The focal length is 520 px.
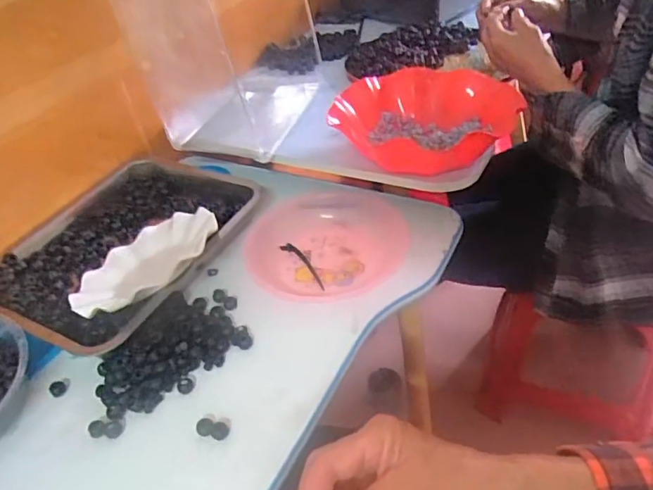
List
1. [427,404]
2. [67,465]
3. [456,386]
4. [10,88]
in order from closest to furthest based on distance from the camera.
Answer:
[67,465], [10,88], [427,404], [456,386]

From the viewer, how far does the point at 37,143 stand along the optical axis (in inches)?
25.12

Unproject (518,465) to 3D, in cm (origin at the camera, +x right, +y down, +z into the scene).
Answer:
(11.8, 13.6, 32.3)

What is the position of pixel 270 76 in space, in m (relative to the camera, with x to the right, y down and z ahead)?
(-0.098, -0.297, 0.920)

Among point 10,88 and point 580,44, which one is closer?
point 10,88

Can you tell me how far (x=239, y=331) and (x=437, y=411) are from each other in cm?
78.9

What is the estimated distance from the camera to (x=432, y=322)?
3.766ft

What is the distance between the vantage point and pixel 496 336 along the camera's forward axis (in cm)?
108.1

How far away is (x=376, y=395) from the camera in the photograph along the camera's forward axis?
89.6 centimetres

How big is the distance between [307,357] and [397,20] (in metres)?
0.83

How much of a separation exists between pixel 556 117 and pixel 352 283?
1.181ft

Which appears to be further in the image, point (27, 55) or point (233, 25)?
point (233, 25)

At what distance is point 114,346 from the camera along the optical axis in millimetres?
530

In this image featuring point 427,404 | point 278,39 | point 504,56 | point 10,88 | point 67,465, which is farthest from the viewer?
point 278,39

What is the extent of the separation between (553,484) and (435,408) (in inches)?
36.51

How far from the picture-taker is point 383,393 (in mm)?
897

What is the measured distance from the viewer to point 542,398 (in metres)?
1.04

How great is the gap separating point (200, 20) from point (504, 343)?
2.698ft

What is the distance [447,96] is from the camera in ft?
2.40

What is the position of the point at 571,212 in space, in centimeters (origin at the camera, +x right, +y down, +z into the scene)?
(35.1, -4.6, 74.8)

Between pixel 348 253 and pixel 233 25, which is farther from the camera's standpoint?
pixel 233 25

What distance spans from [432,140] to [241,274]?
0.959 feet

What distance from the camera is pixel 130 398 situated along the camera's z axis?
51.1 centimetres
